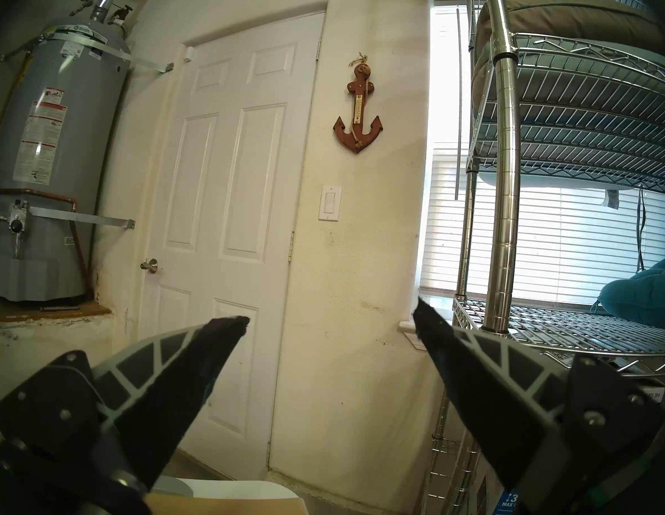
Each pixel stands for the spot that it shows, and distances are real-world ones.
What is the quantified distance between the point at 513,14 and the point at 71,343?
1.822 m

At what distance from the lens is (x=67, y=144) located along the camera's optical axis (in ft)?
3.338

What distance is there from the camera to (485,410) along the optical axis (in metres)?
0.072

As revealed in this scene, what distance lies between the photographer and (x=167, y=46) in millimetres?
1280

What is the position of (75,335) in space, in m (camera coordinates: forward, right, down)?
(1.054, -1.194, 0.373)

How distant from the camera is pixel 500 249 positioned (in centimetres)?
26.7

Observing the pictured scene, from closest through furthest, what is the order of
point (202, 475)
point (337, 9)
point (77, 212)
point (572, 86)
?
point (572, 86) < point (337, 9) < point (202, 475) < point (77, 212)

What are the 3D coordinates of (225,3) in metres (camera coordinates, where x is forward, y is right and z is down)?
(1.154, -0.559, -1.326)

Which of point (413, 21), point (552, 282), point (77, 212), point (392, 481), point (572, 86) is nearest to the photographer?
point (572, 86)

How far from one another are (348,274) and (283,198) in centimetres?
38.5

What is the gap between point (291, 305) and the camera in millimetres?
918

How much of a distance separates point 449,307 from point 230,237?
0.839 meters

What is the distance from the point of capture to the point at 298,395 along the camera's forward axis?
0.890m

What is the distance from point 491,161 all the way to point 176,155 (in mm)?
1308

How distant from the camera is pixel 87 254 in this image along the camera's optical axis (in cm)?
126.9

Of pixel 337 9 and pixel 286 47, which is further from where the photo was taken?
pixel 286 47

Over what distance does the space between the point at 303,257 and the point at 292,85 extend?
0.688 metres

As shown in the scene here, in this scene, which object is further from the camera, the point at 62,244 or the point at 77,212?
the point at 77,212

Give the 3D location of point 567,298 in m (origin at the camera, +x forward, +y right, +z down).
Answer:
(0.691, 0.672, 0.120)

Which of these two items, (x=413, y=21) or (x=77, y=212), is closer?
(x=413, y=21)

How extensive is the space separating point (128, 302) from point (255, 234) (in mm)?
815

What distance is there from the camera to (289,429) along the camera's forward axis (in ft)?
2.939

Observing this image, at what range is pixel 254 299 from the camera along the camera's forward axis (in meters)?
1.010
